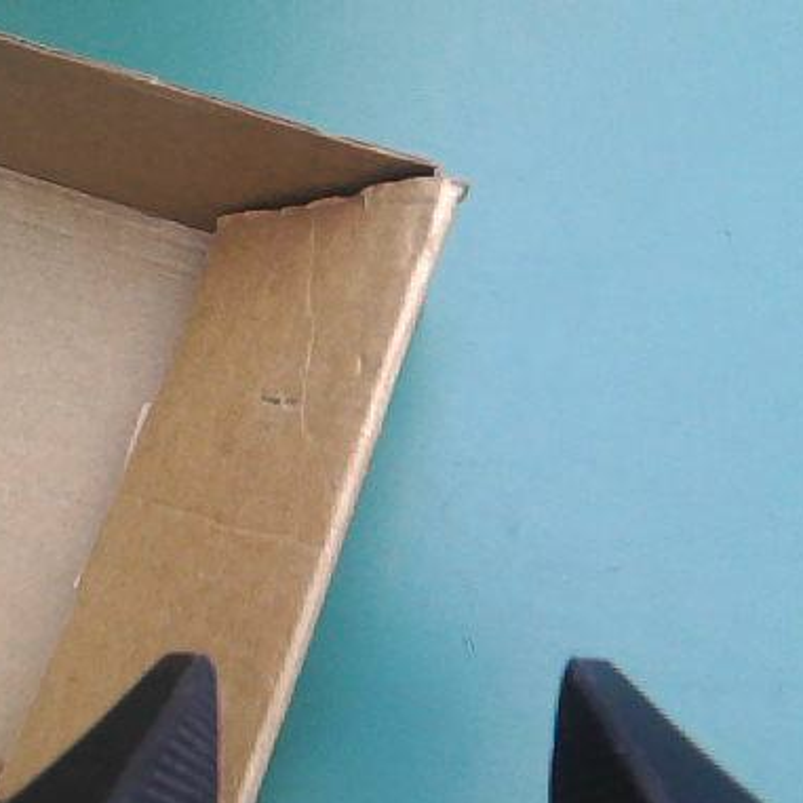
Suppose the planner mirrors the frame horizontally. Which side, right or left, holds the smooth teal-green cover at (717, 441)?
left
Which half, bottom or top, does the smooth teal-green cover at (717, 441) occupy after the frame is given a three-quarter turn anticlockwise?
bottom
